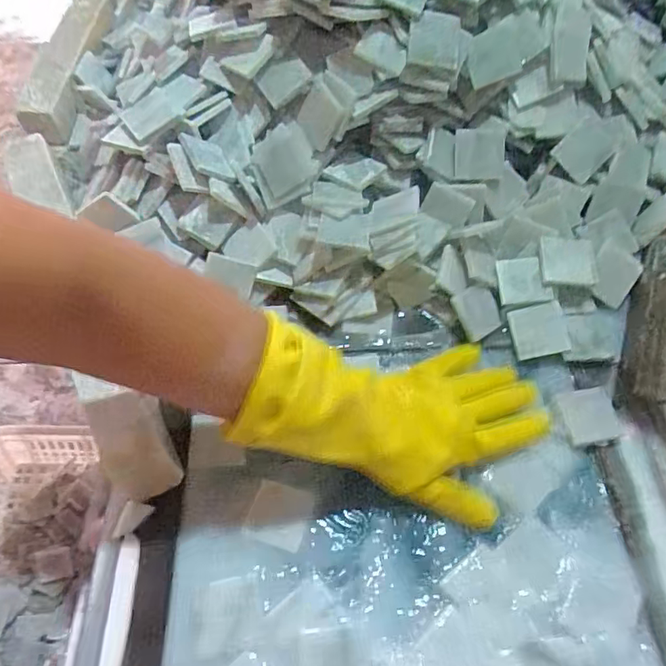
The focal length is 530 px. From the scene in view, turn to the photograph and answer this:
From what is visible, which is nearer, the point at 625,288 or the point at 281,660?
the point at 281,660

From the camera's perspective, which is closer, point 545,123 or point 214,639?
point 214,639

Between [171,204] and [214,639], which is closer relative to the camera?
[214,639]

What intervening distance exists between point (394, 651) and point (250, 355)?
0.244 metres

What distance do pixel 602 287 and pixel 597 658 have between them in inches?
12.35

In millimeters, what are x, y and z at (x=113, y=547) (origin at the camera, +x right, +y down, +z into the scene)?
(-183, 179, 438)

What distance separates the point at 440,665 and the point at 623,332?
33.9cm

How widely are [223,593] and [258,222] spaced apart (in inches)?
13.77

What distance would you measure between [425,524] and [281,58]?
1.501ft

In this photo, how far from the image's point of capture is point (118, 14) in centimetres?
64.8

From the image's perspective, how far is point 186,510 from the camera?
44.5 centimetres

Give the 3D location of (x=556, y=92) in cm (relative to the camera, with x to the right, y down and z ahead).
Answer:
(21.1, -22.8, 49.9)

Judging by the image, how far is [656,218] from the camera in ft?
1.682

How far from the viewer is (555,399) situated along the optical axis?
0.481 metres

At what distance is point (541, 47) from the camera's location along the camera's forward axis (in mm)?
485

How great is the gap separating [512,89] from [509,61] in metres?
0.026

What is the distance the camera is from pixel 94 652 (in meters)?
0.406

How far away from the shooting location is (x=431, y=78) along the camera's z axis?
47.9 cm

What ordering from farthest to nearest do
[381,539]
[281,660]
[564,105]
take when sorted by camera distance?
[564,105] > [381,539] > [281,660]

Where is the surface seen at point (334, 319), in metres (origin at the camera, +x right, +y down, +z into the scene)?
(0.001, -0.013, 0.536)

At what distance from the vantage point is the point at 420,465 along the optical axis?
0.417m

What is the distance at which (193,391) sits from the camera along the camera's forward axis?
35.9cm

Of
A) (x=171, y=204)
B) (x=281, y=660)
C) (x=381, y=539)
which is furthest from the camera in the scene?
(x=171, y=204)
